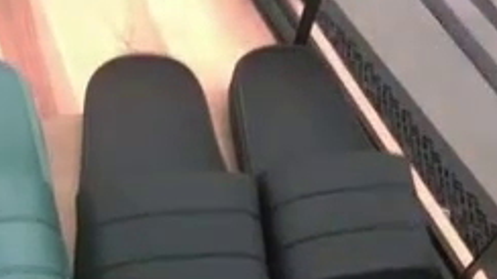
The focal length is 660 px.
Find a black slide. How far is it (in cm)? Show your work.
Position in the image: (351, 253)
Edges: (266, 234), (413, 194)
Size in pixels = sqrt((413 - 266)^2 + (234 - 194)^2) = 152 px
True size: about 8.3 cm
Depth = focal length * true size / size in pixels = 660 * 8.3 / 152 = 36.0 cm
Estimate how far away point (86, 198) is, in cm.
33.2
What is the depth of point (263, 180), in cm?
34.8
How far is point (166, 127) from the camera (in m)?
0.39
